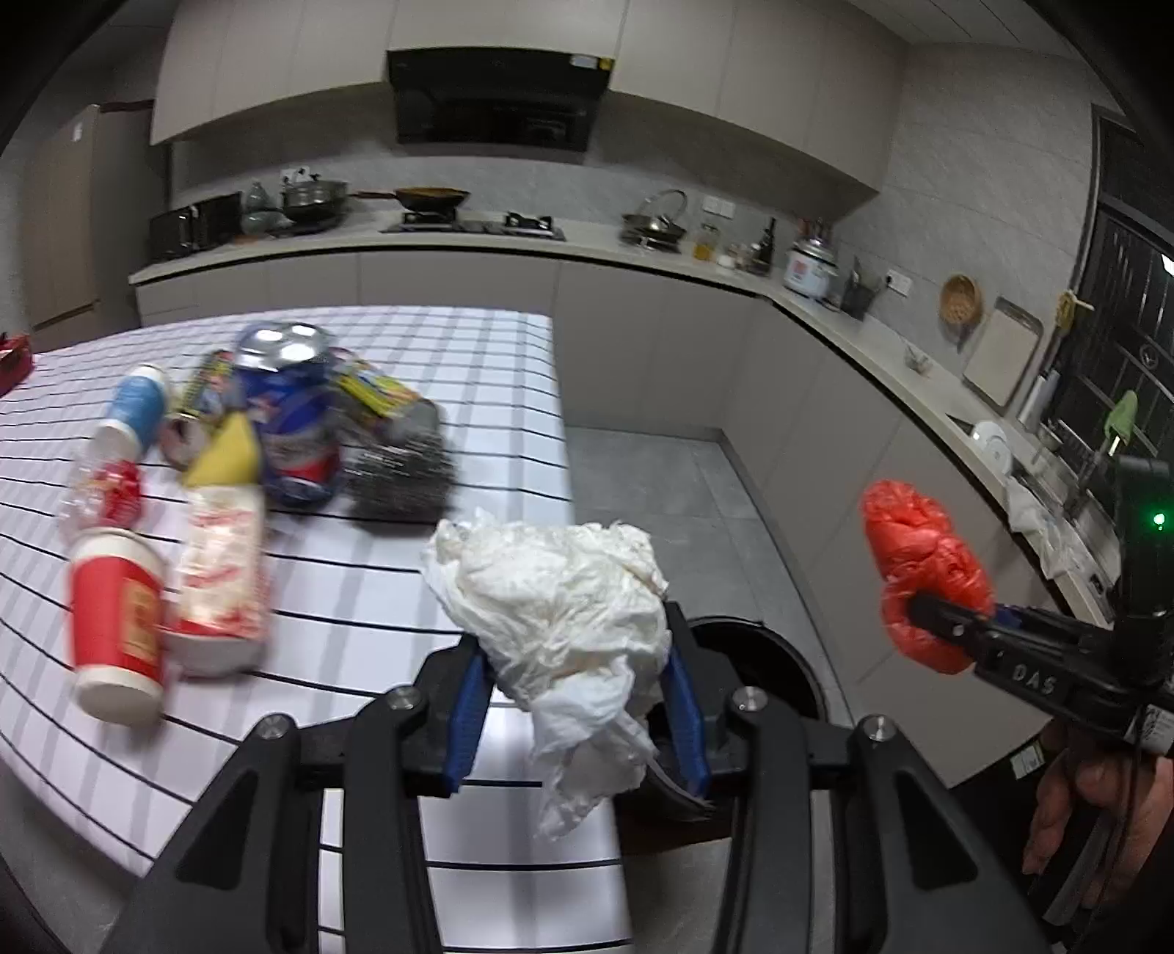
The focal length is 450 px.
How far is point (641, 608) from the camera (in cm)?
9.7
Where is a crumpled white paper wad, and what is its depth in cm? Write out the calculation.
Position in the image: (558, 595)
Endpoints: (497, 681), (663, 607)
Span in pixels = sqrt((663 - 497)^2 + (681 - 607)^2) = 182 px
Actual span: about 4.1 cm
Depth = focal length * actual span / span in pixels = 450 * 4.1 / 182 = 10.1 cm
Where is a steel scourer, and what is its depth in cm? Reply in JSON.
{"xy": [400, 470], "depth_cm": 24.3}
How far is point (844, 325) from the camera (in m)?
1.400
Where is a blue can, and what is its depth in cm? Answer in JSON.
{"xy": [294, 426], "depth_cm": 21.3}
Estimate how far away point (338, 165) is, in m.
1.477
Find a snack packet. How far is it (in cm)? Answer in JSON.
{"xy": [221, 566], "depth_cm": 18.0}
